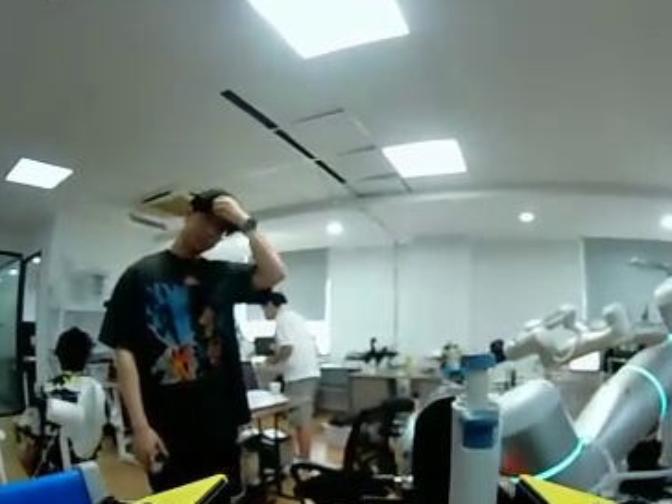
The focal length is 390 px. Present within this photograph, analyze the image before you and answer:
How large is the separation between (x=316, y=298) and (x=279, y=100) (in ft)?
12.363

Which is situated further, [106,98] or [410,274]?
[410,274]

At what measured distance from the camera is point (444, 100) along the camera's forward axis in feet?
7.735

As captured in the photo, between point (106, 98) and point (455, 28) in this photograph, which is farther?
point (106, 98)

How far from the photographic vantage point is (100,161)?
2.981m

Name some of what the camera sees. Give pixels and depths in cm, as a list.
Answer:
- pipette (471, 486): 14.5 cm

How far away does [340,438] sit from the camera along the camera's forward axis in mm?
3480

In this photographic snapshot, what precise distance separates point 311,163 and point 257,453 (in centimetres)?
240.3

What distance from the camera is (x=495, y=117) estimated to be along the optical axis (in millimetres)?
2468

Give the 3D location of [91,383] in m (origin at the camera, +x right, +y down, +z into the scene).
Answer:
(-1.086, 0.503, 1.405)

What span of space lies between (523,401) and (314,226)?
461.5cm

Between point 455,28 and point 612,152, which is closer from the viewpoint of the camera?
point 455,28

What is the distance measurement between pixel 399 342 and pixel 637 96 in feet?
13.789

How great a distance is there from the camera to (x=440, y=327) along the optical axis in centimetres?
498.3

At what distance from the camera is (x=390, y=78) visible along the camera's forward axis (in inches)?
86.16

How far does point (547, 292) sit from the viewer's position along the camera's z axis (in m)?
4.550

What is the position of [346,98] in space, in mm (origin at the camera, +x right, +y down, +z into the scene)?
(49, -1008, 2425)

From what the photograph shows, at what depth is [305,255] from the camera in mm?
6034
